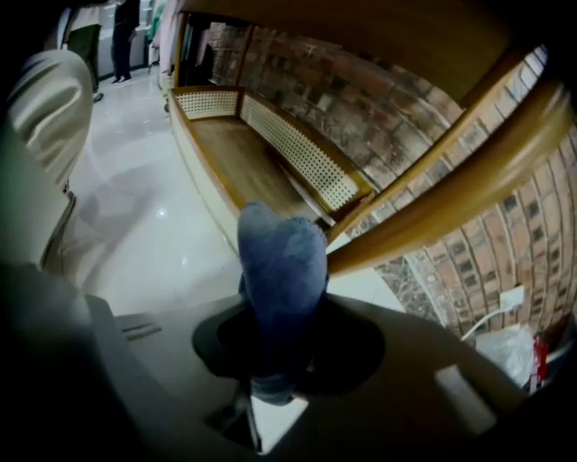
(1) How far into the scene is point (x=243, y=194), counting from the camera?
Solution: 34.7 cm.
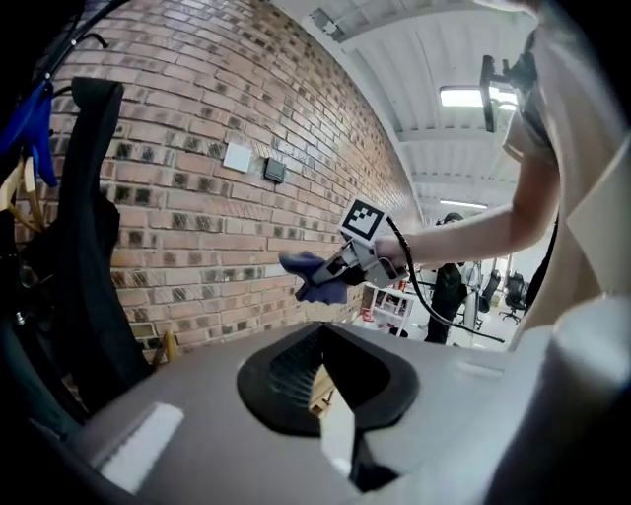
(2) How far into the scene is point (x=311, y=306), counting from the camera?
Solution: 90.3 cm.
